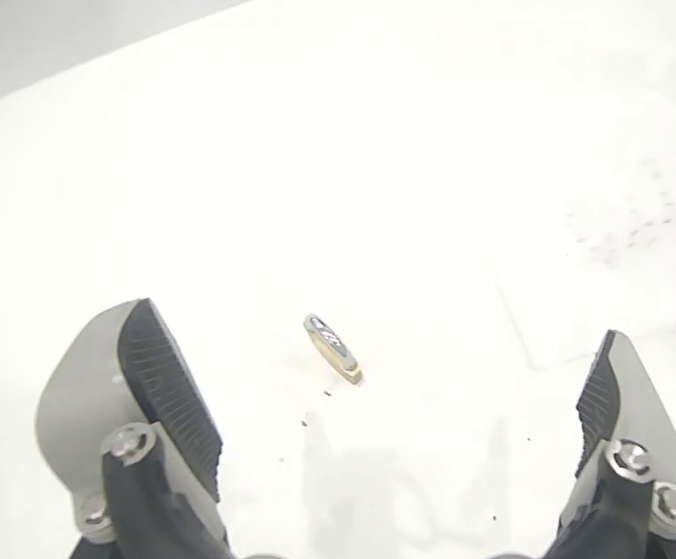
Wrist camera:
Input: Check whether the distance from the camera to the lock at 335,348 is below 0.34 m.
(A) Yes (B) No
Output: A
Input: Using depth, how far is the lock at 335,348 from the spot at 374,70?
(A) 0.25 m (B) 0.15 m
Output: A
Input: What's the camera's distance to the spot at 493,495?
(A) 0.25 m (B) 0.16 m
Output: A
Input: Camera distance of the spot at 75,264?
(A) 0.48 m (B) 0.32 m
Output: B
Input: Can you tell me which is farther away, the spot at 367,249 or the spot at 374,70?
(A) the spot at 367,249 (B) the spot at 374,70
Output: B
Input: Is the spot at 251,99 farther from the camera than the spot at 491,202, or is it the other way around?
(A) the spot at 491,202 (B) the spot at 251,99
Output: B
Input: What's the depth of the spot at 54,290 in this frame?
(A) 0.59 m (B) 0.17 m (C) 0.32 m
Output: C
